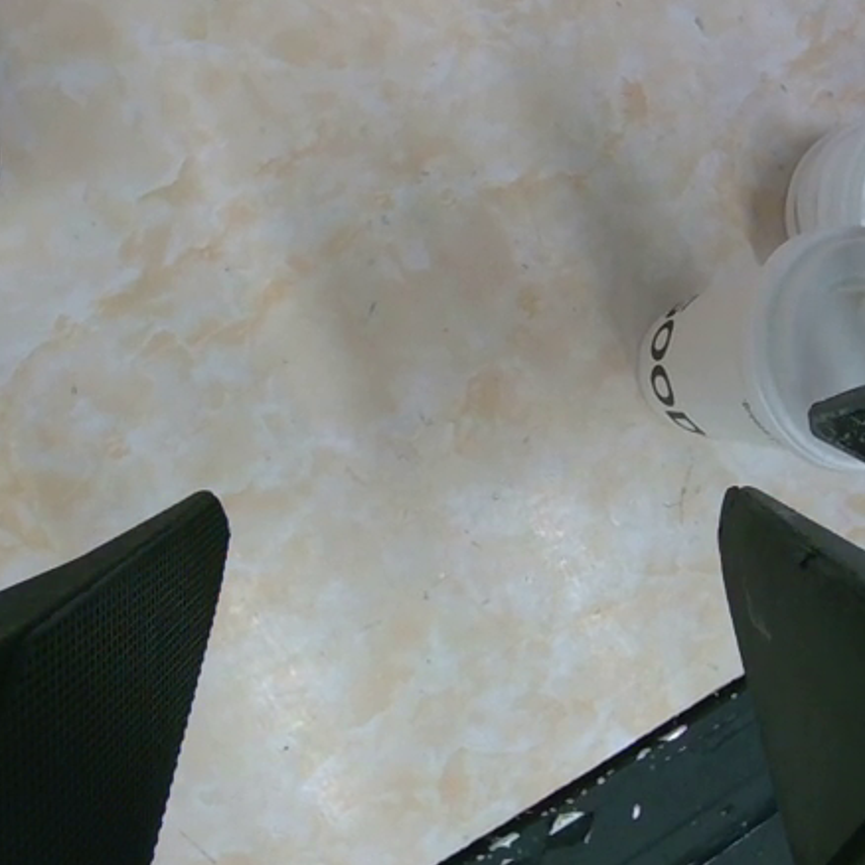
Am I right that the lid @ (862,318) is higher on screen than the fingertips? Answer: yep
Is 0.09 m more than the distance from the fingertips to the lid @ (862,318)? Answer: nope
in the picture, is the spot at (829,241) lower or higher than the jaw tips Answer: higher
